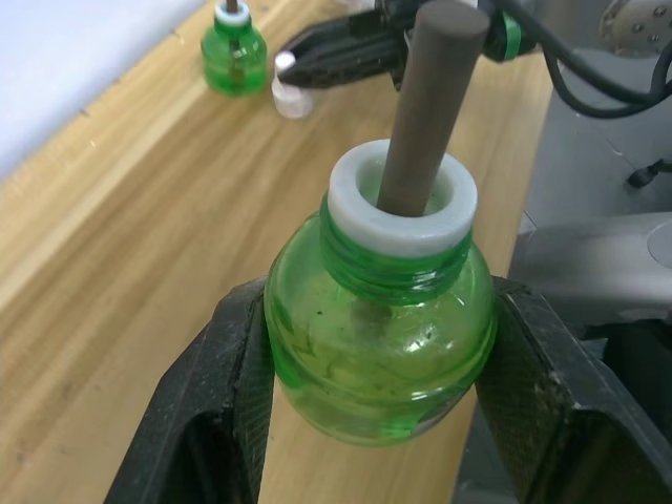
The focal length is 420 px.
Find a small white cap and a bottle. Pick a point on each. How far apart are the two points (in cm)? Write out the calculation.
Small white cap: at (427, 235), depth ≈ 5.8 cm
Bottle: at (379, 298), depth ≈ 6.6 cm
Gap in the image plane ≈ 1.1 cm
Depth gap = 6.6 − 5.8 = 0.8 cm
Distance = √(gap in the image plane² + depth gap²) = √(1.1² + 0.8²) = 1.4 cm
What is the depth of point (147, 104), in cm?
27.7
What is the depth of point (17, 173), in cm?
23.6
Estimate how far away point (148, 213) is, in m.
0.239
